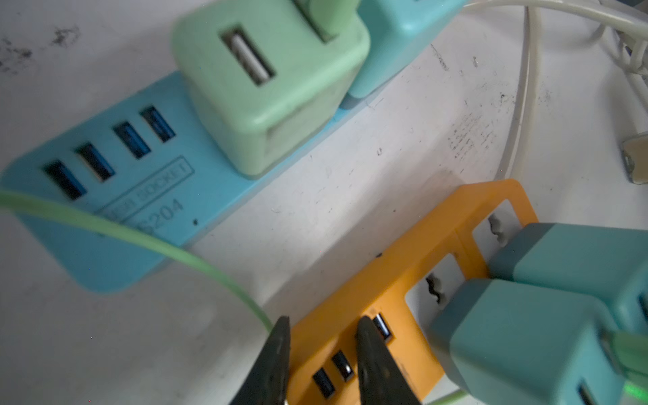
shallower of the surface at 488,149 and the surface at 430,359: surface at 430,359
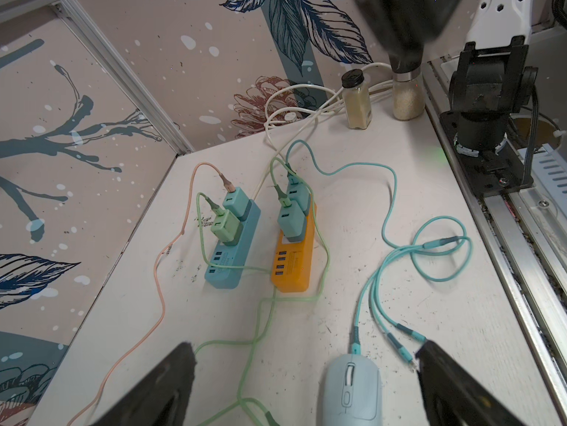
shallower of the surface at 342,144 and the surface at 260,358: surface at 260,358
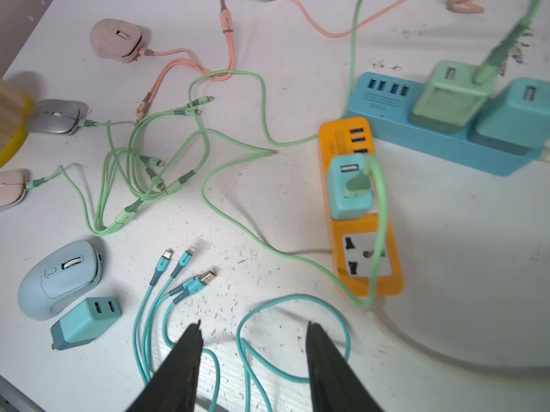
shallower of the surface at 357,205 and the surface at 122,320: surface at 357,205
